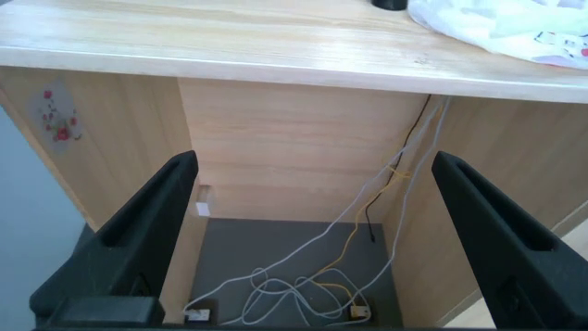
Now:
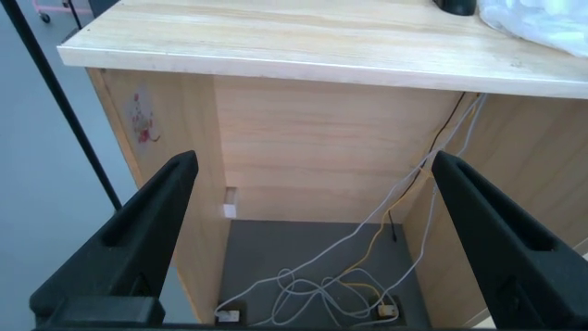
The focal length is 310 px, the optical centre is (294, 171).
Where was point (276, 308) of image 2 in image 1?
[247, 307]
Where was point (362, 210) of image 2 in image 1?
[339, 209]
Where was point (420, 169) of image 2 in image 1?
[392, 168]
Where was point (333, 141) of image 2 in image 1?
[303, 139]
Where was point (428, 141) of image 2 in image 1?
[400, 140]
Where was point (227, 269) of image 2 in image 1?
[200, 267]
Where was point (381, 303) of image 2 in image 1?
[353, 304]
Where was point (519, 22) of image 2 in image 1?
[436, 17]
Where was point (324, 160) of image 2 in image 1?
[295, 159]
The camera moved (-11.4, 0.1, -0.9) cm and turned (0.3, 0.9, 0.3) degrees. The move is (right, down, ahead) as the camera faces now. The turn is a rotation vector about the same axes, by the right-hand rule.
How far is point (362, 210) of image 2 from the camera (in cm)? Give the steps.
Same point in image 1: (339, 209)
Lens distortion: small
Without the rotation = (339, 209) rotated by (-0.3, -0.9, -0.3) degrees = (334, 210)
Shift in x = 334 - 362 = -28 px
Pixels from centre = 334 - 294 = 40 px
Depth = (focal length * move right - pixels from centre * move ahead) / shift = (310 * (-11.4) - 40 * (-0.9)) / (-28) = (-3534 - (-36)) / (-28) = -3498 / (-28) = 124.9 cm
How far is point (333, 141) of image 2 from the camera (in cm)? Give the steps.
Same point in image 1: (303, 139)
Lens distortion: small
Without the rotation = (303, 139) rotated by (-0.3, -0.9, -0.3) degrees = (298, 141)
Shift in x = 298 - 333 = -35 px
Pixels from centre = 298 - 294 = 4 px
Depth = (focal length * move right - pixels from centre * move ahead) / shift = (310 * (-11.4) - 4 * (-0.9)) / (-35) = (-3534 - (-3.6)) / (-35) = -3530.4 / (-35) = 100.9 cm
